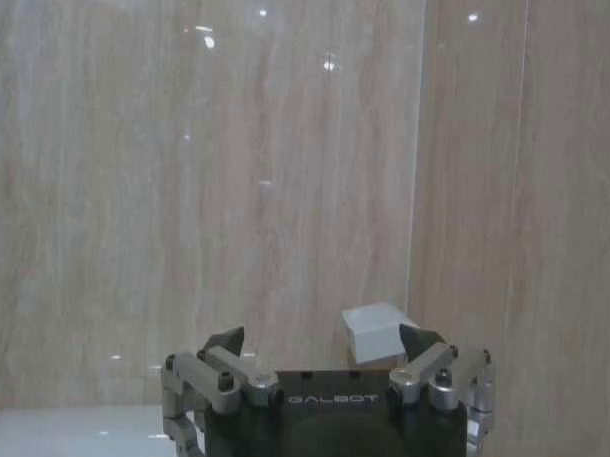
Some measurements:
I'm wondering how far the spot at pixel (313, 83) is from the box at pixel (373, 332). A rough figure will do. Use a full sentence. The direct distance between the box at pixel (373, 332) and the spot at pixel (313, 83) works out to 32 cm.
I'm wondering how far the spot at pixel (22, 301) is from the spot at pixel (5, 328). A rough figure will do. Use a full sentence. The direct distance between the spot at pixel (5, 328) and the spot at pixel (22, 301) works out to 3 cm.
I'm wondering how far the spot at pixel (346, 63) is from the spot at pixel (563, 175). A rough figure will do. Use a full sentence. The direct distance between the spot at pixel (563, 175) and the spot at pixel (346, 63) works out to 35 cm.
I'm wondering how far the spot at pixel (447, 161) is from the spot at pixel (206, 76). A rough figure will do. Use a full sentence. The direct distance between the spot at pixel (206, 76) and the spot at pixel (447, 161) works out to 41 cm.
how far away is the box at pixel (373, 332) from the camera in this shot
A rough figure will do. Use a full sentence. The estimated depth of the box at pixel (373, 332) from the camera is 47 cm.
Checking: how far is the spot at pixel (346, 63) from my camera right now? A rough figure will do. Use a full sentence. In this image, the depth of the spot at pixel (346, 63) is roughly 57 cm.
